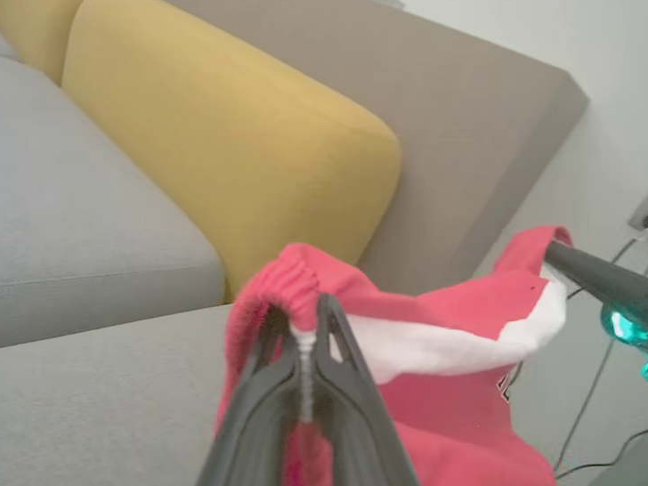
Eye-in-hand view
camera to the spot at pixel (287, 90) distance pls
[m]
0.878
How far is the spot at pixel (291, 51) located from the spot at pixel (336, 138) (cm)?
56.1
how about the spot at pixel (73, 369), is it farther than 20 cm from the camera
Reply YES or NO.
YES
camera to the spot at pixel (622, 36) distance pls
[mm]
827
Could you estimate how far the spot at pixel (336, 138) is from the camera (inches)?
31.3
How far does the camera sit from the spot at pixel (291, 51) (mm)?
1225
